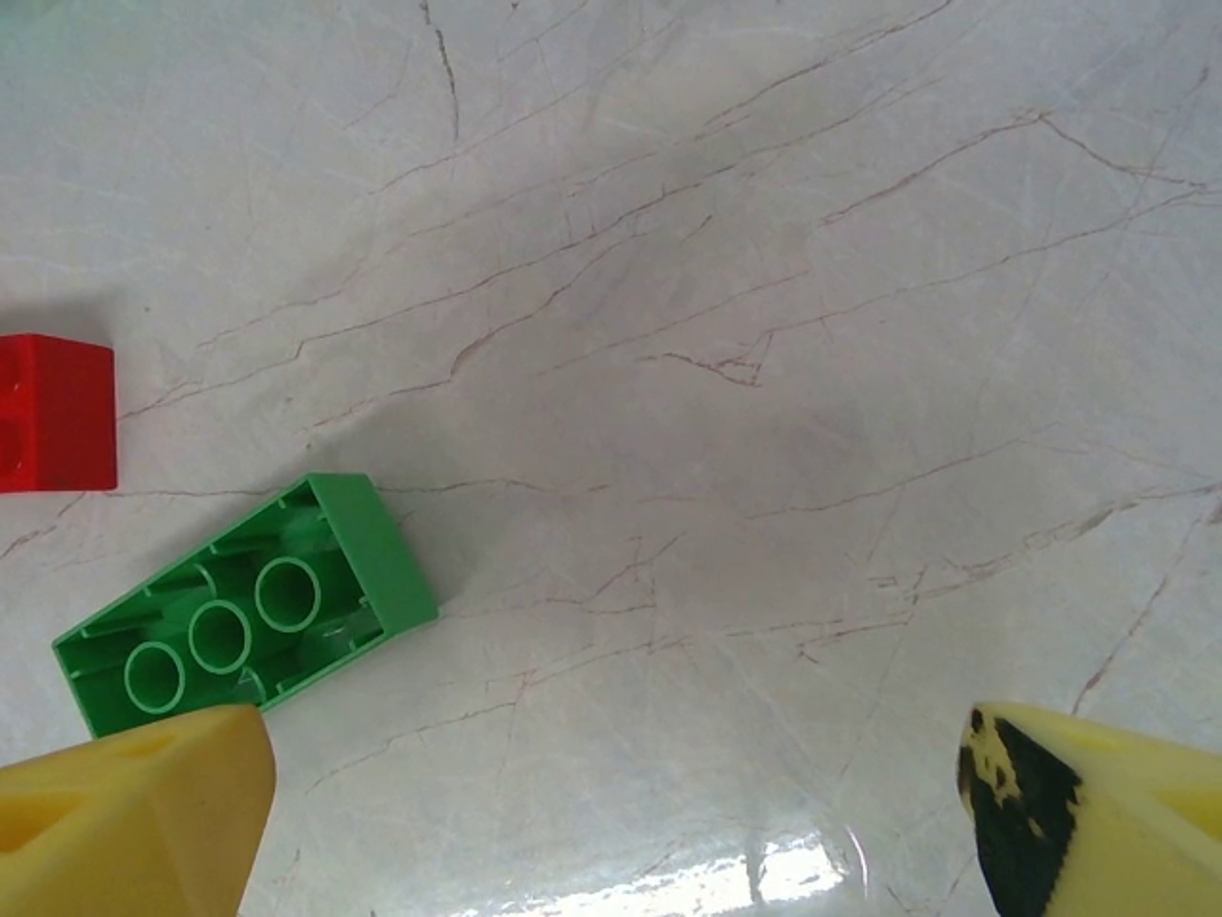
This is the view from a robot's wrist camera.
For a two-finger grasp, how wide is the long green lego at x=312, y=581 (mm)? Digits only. 32
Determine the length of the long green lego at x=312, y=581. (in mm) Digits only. 66
